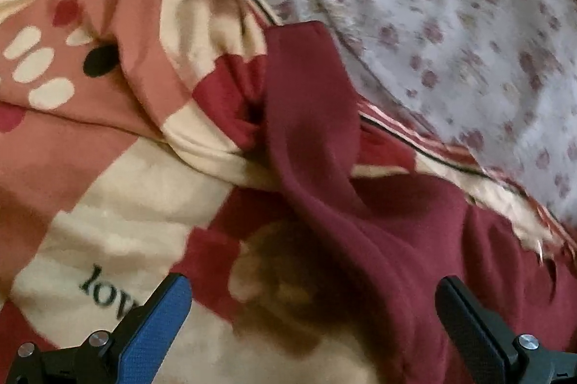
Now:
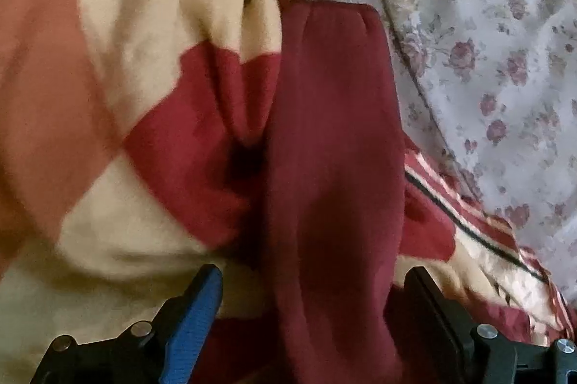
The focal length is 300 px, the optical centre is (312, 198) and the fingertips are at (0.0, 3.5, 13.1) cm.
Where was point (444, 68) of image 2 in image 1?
[377, 46]
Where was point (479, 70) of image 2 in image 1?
[403, 41]
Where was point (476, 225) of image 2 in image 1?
[437, 152]
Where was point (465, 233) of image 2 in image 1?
[427, 157]
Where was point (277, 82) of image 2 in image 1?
[266, 70]
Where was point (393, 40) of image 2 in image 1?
[338, 37]
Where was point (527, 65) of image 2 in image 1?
[440, 28]
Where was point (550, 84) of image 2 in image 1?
[466, 35]
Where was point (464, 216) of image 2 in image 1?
[425, 146]
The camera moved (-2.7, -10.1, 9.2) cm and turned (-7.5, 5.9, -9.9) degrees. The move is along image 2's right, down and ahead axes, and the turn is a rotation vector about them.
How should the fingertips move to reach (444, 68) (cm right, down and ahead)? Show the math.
In image 1: (377, 46)
Lens distortion: too large to triangulate
Depth ≈ 20.1 cm
Right of the camera ≈ 10.2 cm
Down from the camera ≈ -10.1 cm
Offset = (right, down, depth) - fingertips = (10.2, -10.1, 20.1) - (0.0, 3.5, 13.1) = (10.2, -13.6, 7.0) cm
If I closed now, would that point be between the fingertips? no
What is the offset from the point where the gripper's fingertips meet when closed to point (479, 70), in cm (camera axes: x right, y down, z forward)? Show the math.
In image 1: (403, 41)
Lens distortion: too large to triangulate
Depth ≈ 19.9 cm
Right of the camera ≈ 13.4 cm
Down from the camera ≈ -10.3 cm
Offset = (right, down, depth) - fingertips = (13.4, -10.3, 19.9) - (0.0, 3.5, 13.1) = (13.4, -13.8, 6.8) cm
If I closed now, would that point be between the fingertips? no
